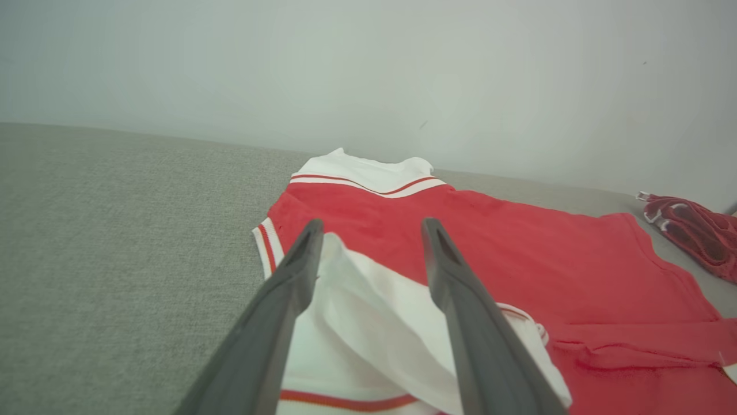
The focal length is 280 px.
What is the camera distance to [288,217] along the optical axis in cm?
20.7

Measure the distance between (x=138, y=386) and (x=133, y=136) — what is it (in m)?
0.27

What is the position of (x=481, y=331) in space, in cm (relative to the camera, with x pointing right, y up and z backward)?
(2.7, -2.7, -6.7)

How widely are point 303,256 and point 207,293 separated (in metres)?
0.10

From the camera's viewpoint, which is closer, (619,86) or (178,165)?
(178,165)

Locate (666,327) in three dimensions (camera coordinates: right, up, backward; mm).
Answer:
(256, -93, -226)

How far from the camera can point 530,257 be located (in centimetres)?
25.0

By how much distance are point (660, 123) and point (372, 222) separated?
0.76 m

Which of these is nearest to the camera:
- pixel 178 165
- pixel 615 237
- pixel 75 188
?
pixel 75 188

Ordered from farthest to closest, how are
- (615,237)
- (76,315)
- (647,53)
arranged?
(647,53) > (615,237) > (76,315)

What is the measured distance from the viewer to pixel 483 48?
0.42 metres

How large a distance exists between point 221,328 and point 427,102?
1.451 ft

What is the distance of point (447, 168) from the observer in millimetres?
559

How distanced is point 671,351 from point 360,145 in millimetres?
446

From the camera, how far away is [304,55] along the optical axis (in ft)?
1.26

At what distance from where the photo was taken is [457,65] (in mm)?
432

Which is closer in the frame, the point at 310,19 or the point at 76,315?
the point at 76,315

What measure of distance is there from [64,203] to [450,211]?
0.30m

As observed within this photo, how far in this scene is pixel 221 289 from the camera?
0.526 feet

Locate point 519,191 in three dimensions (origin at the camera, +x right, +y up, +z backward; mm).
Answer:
(200, 38, -371)

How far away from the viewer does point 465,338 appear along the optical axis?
0.223ft

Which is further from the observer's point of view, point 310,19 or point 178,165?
point 310,19

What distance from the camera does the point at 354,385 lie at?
0.14 metres
